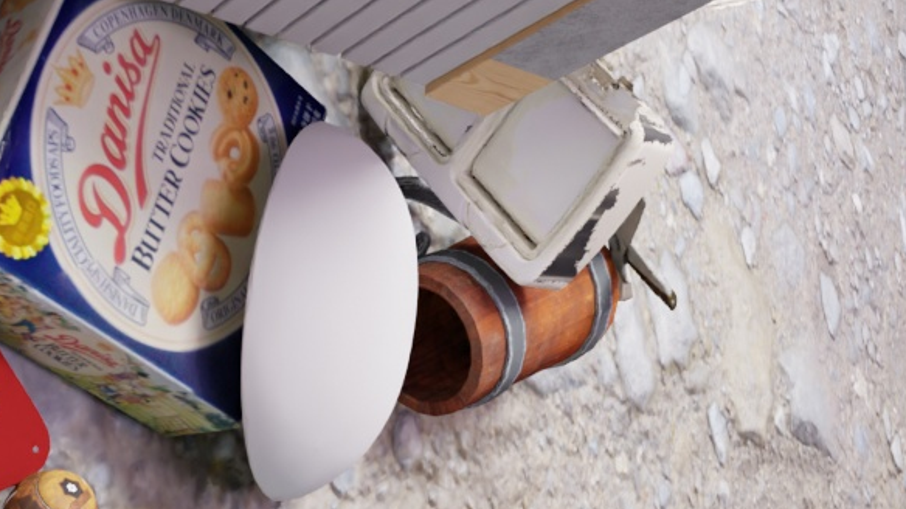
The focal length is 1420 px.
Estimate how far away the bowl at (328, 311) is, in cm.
57.0
